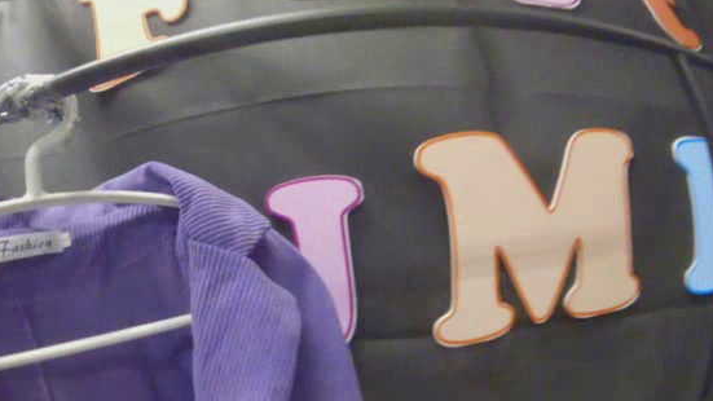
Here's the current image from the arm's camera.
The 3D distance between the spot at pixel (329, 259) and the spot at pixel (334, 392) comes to 275 mm.
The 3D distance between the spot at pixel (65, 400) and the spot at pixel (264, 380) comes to 134 mm.
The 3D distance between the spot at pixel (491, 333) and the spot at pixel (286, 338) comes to 386 mm.
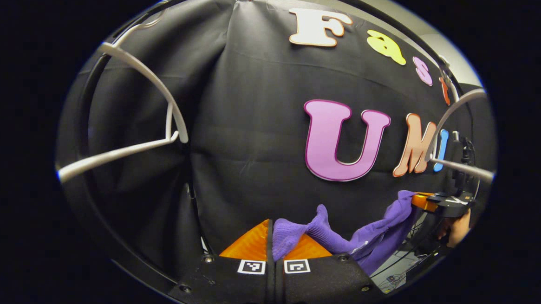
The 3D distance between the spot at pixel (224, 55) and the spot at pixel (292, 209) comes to 587 mm.
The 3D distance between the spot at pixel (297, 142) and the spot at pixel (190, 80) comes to 346 mm.
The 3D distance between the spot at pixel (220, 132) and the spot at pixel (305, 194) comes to 332 mm.
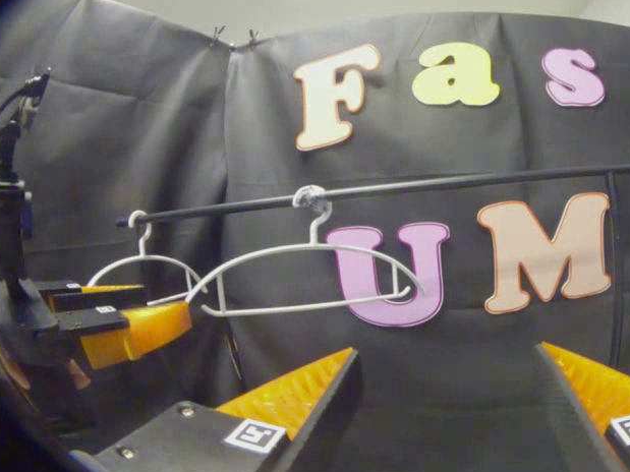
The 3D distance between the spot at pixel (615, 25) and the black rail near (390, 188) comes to 1096 mm.
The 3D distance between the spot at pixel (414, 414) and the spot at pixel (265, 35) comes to 1687 mm.
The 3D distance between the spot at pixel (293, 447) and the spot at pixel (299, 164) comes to 876 mm.
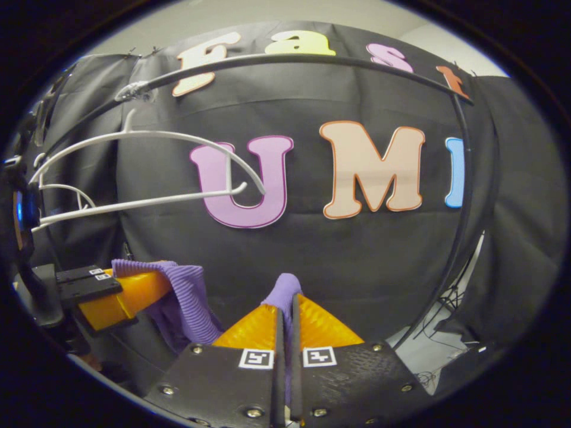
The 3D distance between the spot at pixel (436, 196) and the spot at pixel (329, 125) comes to 444 mm.
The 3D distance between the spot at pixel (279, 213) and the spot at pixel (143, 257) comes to 531 mm.
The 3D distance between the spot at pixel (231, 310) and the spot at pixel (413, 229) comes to 740 mm.
